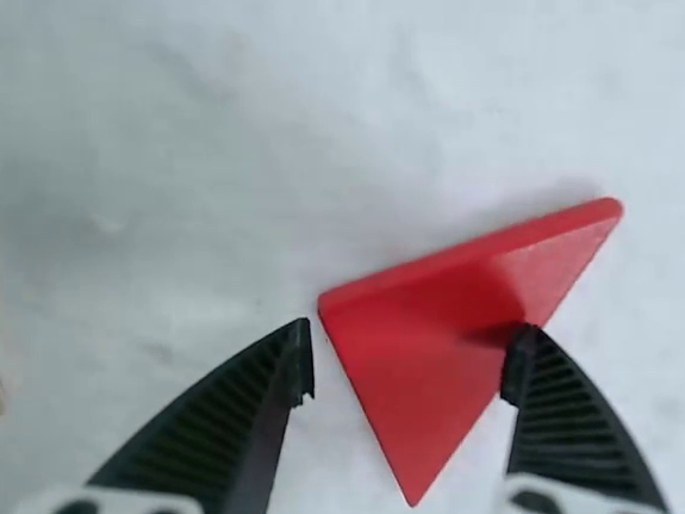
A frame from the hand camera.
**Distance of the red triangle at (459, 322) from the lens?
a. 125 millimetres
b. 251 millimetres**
a. 125 millimetres

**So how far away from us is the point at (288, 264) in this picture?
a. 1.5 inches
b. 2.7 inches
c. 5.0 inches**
c. 5.0 inches

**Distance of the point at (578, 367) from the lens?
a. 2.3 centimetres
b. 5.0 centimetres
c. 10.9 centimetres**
c. 10.9 centimetres

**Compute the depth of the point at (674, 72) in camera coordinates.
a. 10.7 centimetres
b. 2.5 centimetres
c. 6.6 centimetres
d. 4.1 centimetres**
a. 10.7 centimetres

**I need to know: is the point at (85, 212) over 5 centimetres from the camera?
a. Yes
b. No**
a. Yes

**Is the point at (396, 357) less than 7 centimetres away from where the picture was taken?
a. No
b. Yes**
a. No

